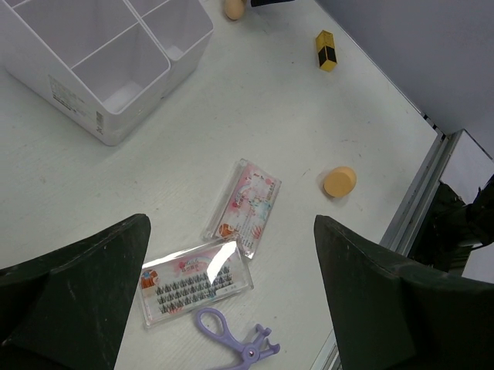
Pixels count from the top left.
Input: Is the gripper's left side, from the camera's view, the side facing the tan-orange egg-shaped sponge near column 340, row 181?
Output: No.
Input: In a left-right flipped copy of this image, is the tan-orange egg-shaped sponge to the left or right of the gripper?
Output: Left.
